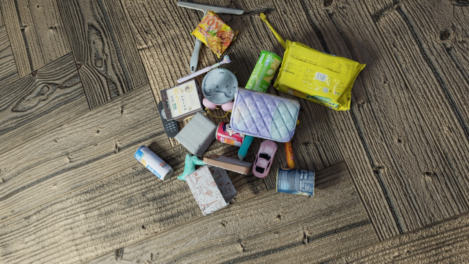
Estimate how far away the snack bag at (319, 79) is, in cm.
101.6
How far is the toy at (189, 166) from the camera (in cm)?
110.5
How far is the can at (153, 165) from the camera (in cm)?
112.4
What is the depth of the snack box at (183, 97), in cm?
111.8
